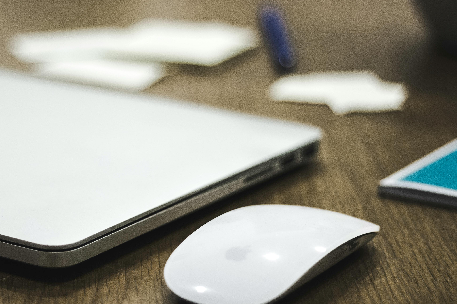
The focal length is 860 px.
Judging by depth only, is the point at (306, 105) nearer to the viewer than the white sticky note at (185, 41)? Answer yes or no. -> Yes.
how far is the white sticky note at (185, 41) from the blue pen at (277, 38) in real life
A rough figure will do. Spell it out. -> Seventy-nine millimetres.
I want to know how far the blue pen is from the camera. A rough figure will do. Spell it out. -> Seven hundred eleven millimetres.
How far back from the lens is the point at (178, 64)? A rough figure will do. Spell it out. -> Six hundred ninety-four millimetres.
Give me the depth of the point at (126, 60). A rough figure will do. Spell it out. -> Six hundred ninety-nine millimetres.
